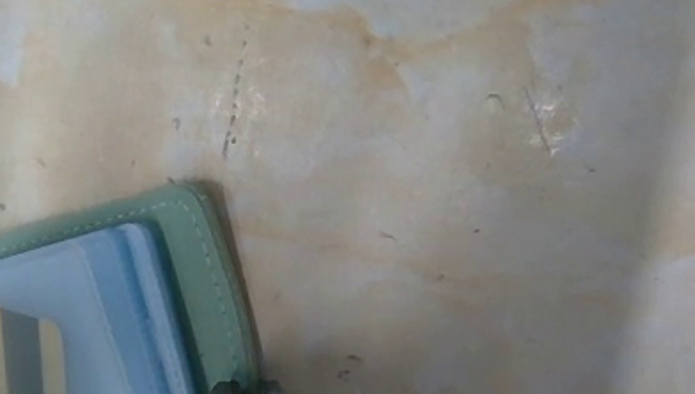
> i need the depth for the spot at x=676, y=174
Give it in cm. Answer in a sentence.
I'd estimate 11.7 cm.
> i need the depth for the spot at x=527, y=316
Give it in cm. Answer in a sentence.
I'd estimate 12.7 cm.
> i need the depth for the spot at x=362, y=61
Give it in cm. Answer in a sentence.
I'd estimate 13.3 cm.
